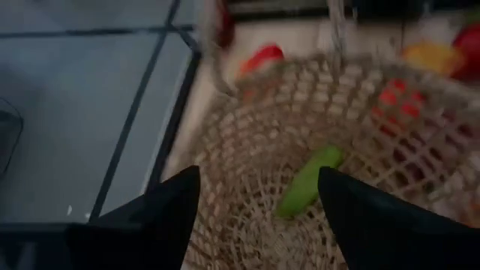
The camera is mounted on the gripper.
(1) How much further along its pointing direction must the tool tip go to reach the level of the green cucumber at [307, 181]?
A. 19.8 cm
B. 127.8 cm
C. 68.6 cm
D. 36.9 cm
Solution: A
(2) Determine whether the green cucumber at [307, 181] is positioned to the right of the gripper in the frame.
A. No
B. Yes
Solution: B
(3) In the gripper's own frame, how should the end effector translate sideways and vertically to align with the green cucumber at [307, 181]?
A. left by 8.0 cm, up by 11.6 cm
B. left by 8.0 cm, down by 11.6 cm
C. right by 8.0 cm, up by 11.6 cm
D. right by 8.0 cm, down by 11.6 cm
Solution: D
